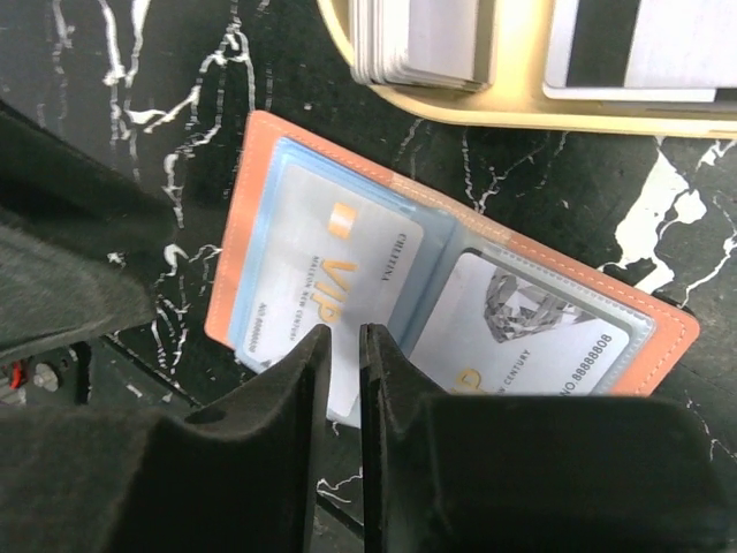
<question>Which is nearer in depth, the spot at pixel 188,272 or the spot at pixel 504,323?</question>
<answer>The spot at pixel 504,323</answer>
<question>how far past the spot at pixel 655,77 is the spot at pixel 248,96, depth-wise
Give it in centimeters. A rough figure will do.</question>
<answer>7 centimetres</answer>
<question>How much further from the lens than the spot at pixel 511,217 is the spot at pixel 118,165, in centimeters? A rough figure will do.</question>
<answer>7 centimetres</answer>
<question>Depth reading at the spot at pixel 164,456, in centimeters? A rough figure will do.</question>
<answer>3 centimetres</answer>
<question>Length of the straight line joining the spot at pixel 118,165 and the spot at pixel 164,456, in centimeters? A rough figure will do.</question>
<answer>21 centimetres</answer>
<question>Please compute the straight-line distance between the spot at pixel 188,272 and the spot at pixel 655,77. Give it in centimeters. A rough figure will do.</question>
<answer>19 centimetres</answer>
